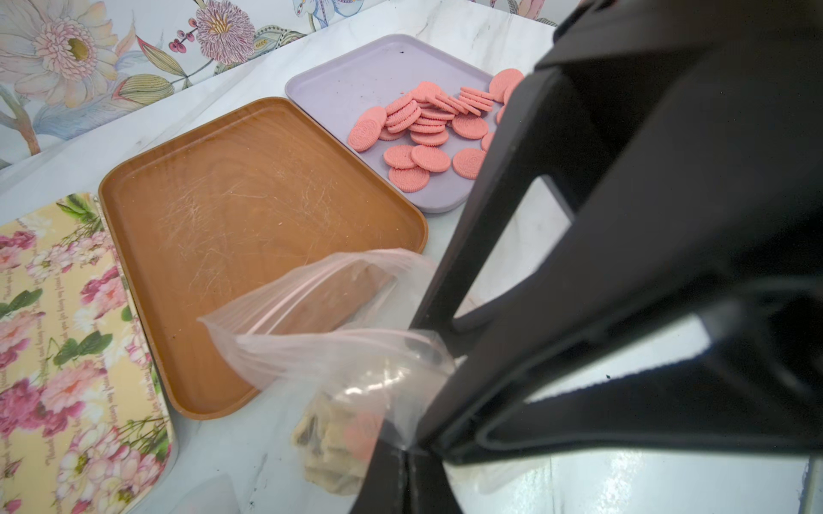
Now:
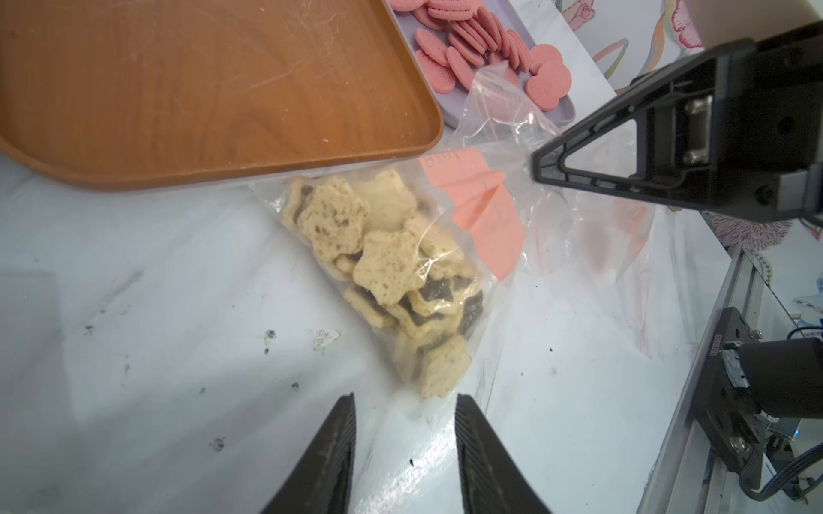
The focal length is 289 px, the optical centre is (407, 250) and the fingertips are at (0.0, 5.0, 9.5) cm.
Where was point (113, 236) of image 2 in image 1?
[247, 436]
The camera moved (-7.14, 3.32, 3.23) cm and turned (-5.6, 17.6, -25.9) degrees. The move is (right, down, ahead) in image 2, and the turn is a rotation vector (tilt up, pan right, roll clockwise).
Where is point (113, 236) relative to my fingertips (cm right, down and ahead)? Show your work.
In image 1: (247, 436)
Lens distortion: small, but non-square pixels can throw off triangulation
Depth by eye ≈ 11.4 cm
Right of the camera = (x - centre x) * depth / focal length = (113 - 407) * 11.4 / 289 = -11.6 cm
Down from the camera = (y - centre y) * depth / focal length = (236 - 250) * 11.4 / 289 = -0.6 cm
From the fingertips = (right, down, depth) - fingertips = (-11.6, -0.6, 11.4) - (0.0, 5.0, 9.5) = (-11.6, -5.6, 1.9) cm
Would closing now pinch that exact spot? no
